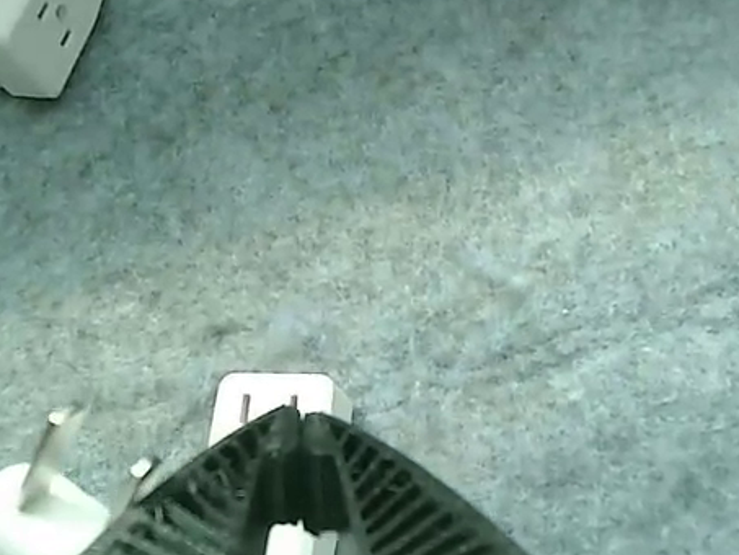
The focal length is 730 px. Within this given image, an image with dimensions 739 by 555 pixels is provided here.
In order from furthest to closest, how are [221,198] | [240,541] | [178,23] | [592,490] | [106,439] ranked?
[178,23] > [221,198] > [106,439] > [592,490] > [240,541]

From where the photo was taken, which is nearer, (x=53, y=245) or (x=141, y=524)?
(x=141, y=524)

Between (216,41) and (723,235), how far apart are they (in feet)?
0.560

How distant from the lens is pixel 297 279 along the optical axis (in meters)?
0.210

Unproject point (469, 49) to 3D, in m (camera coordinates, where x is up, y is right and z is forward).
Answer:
(0.072, 0.032, 0.235)

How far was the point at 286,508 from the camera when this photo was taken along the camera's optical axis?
0.375ft

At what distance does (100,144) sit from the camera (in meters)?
0.240

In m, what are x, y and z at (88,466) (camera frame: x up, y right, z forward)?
(-0.050, -0.075, 0.196)

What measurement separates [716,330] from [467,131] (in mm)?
89

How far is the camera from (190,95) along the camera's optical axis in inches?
9.56

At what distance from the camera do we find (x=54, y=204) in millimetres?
232

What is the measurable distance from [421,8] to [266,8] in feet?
0.176

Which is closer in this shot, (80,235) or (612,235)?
(612,235)

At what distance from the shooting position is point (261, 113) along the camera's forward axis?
0.773 ft

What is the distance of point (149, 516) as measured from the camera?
9.8cm

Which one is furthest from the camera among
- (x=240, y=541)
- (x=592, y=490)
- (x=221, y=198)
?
(x=221, y=198)

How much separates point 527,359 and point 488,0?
0.122m

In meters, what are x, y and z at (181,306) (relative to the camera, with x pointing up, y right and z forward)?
(-0.008, -0.054, 0.211)

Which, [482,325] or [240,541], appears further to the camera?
[482,325]

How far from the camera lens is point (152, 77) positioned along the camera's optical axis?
248 mm

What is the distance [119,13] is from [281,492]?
0.209 m

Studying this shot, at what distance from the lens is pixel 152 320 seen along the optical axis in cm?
21.1

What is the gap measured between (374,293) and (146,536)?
0.118 meters
